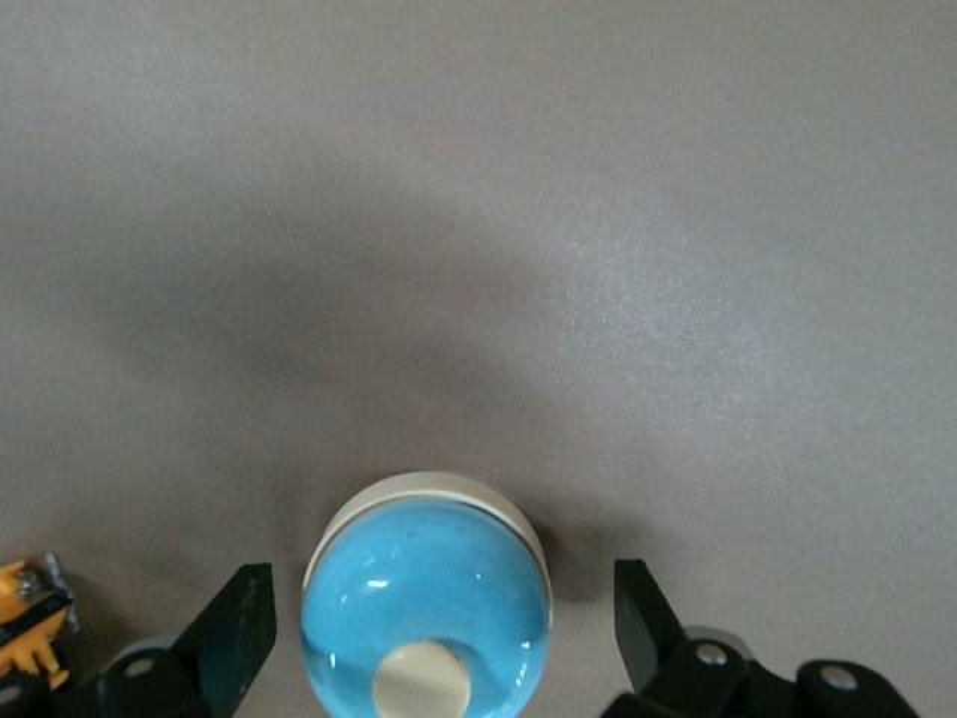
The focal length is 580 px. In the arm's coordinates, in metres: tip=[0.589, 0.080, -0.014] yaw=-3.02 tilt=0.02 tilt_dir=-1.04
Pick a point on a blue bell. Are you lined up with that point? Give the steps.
Blue bell: at (426, 600)
Spot straight below the gripper: (443, 572)
Offset right in the picture ≈ 0.000 m
Offset up in the picture ≈ 0.015 m (measured in the arm's xy plane; from this camera angle, the point appears below the landing spot)
Picture right, in the arm's axes = (cos(yaw), sin(yaw)) = (cos(-3.02), sin(-3.02)) = (-0.993, -0.121)
Picture up, in the arm's axes = (-sin(yaw), cos(yaw)) = (0.121, -0.993)
Move = offset right · picture right + offset up · picture up = 0.000 · (-0.993, -0.121) + 0.015 · (0.121, -0.993) = (0.002, -0.015) m
Target = tip + move = (0.589, 0.080) + (0.002, -0.015) = (0.591, 0.065) m
Length of the move = √(0.002² + (-0.015)²) = 0.015 m
Lined up (within 0.02 m)? 0.015 < 0.02, so yes
